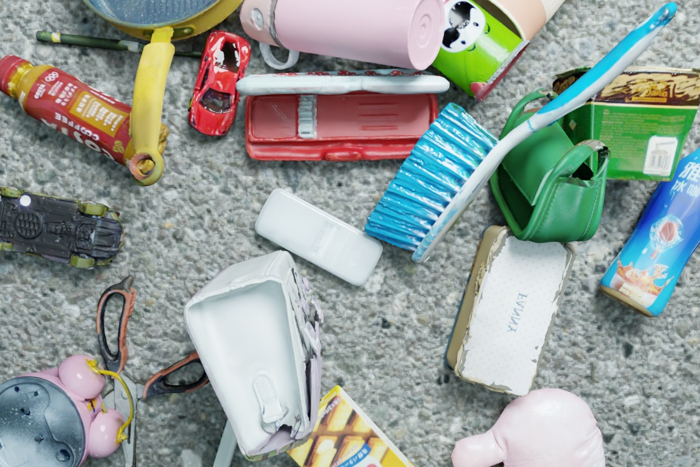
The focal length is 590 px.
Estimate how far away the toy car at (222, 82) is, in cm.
61.4
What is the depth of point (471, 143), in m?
0.504
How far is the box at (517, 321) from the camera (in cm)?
62.5
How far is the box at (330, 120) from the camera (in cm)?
58.7
